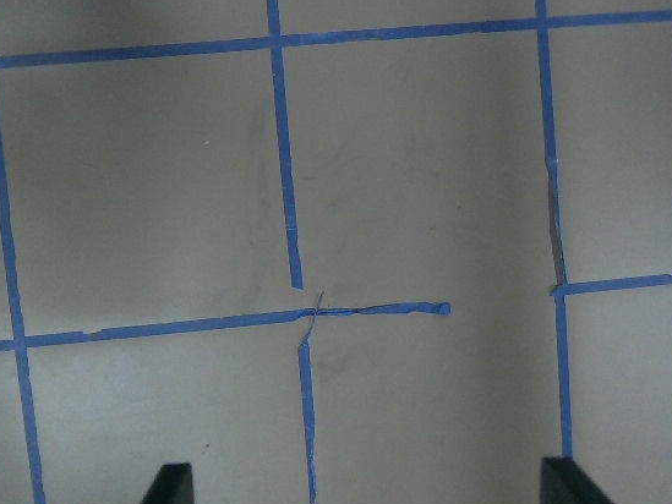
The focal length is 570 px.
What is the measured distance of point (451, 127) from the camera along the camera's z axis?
507 mm

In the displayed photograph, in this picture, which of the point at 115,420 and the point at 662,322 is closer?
the point at 115,420

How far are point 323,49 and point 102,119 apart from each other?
0.650 feet

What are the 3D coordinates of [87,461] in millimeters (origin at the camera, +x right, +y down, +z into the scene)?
(-217, 183, 484)

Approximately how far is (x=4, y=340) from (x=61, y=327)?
50mm

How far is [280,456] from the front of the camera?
0.499 m

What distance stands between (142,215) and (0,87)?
0.158 meters

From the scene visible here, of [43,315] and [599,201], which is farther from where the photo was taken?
[599,201]

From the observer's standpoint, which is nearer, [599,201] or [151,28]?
[151,28]

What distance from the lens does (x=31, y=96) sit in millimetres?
475

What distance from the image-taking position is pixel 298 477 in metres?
0.501

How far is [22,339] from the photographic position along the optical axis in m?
0.477

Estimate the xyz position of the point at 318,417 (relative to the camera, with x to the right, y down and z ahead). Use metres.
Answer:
(-0.015, 0.148, 0.502)

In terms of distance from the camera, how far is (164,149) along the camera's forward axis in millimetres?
485

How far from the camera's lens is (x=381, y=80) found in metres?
0.501

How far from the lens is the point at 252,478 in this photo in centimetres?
49.7

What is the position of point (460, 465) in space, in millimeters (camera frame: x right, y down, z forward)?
(113, 194, 514)

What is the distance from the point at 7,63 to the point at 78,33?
64 mm

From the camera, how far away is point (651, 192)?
1.721 feet

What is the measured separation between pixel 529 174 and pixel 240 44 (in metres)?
0.277

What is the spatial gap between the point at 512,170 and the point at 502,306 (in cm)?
12.2
